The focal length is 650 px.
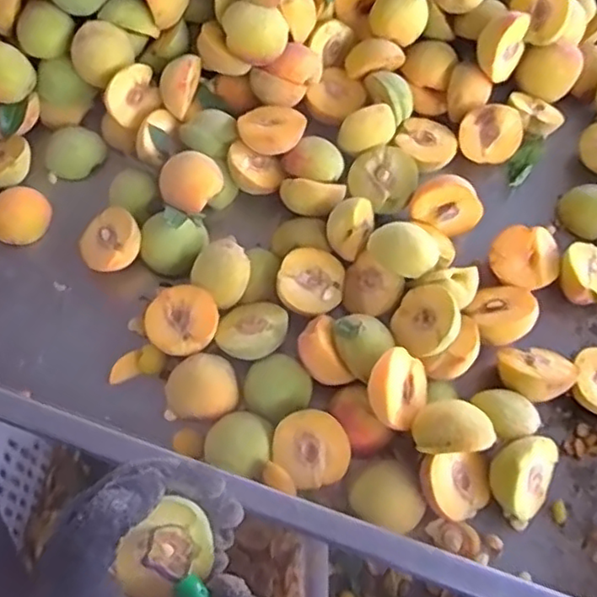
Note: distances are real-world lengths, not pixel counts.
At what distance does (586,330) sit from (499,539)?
8.40 inches

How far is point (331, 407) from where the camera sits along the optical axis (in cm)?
54.5

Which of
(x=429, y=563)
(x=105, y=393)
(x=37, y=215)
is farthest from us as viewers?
(x=37, y=215)

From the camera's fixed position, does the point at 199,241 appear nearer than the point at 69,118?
Yes

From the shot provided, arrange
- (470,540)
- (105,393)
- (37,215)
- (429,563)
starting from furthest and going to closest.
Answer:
(37,215)
(105,393)
(470,540)
(429,563)

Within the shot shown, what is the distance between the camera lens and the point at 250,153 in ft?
2.096

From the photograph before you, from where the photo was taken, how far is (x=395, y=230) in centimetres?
55.7

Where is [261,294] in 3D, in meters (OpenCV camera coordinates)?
(-0.033, -0.003, 0.585)

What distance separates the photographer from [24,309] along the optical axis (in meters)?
0.584

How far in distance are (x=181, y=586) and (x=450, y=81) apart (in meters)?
0.537

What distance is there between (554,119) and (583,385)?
0.947 feet

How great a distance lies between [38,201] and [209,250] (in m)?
0.190

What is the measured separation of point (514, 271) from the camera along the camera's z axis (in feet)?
1.972

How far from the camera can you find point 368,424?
0.529 metres

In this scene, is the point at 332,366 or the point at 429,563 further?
the point at 332,366

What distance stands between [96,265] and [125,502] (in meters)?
0.291

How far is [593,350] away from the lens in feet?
1.875

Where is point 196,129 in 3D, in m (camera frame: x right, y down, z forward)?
(-0.102, -0.167, 0.641)

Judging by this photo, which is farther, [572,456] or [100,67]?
[100,67]

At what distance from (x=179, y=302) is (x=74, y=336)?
10.5 centimetres

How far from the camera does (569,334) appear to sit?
60.5 centimetres

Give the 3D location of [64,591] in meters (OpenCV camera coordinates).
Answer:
(-0.127, 0.159, 0.346)

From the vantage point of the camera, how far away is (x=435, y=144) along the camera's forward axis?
2.159 ft
